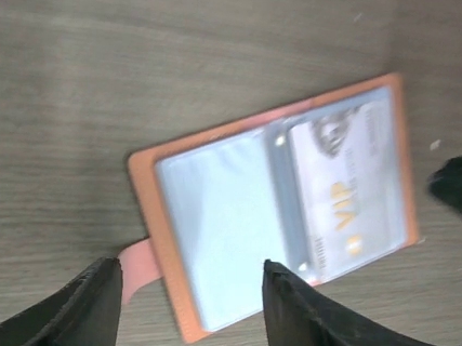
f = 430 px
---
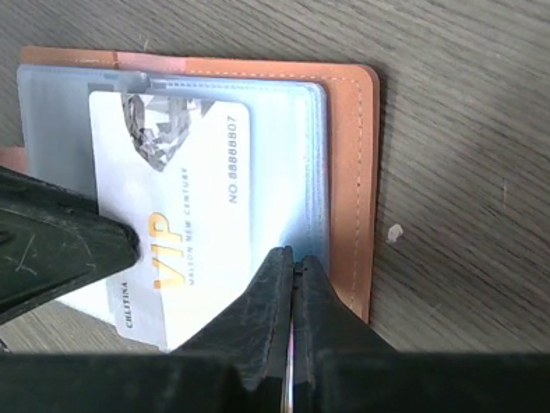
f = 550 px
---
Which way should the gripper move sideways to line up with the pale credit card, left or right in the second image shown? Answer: Left.
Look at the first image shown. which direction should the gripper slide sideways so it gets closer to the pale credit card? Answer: Right.
